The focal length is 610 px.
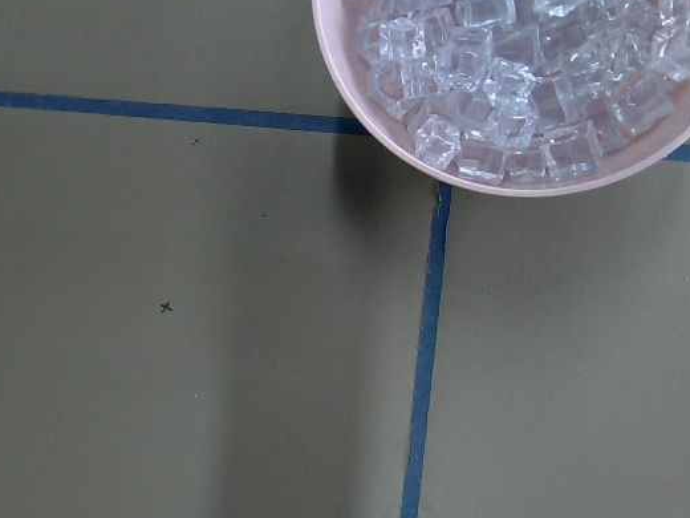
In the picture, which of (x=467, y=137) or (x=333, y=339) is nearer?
(x=467, y=137)

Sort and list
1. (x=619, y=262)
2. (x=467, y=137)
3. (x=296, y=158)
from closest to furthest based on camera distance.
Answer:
(x=467, y=137) < (x=619, y=262) < (x=296, y=158)

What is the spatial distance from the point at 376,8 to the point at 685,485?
0.325 metres

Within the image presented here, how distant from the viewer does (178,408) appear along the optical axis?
0.396 meters

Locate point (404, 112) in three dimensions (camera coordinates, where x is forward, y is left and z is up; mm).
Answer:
(330, -32, 79)

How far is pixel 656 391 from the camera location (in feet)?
1.171

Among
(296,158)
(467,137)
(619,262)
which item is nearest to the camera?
(467,137)

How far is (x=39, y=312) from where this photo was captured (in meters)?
0.411

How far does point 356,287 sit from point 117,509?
21.1cm

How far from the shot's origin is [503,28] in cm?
31.0

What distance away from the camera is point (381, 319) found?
38.0 cm

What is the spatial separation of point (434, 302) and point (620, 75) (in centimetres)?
16.2

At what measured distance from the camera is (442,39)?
0.319 meters

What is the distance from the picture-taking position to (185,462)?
1.294ft

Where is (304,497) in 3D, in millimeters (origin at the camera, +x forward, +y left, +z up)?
(383, 25, -149)

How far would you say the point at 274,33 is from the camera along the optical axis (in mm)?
396

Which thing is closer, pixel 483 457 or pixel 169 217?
pixel 483 457

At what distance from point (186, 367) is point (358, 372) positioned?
111 mm

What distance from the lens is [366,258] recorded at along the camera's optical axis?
1.256 feet

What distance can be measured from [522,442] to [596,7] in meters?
0.246

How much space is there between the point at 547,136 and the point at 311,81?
156mm

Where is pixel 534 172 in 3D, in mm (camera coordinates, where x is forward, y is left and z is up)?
(319, -99, 46)
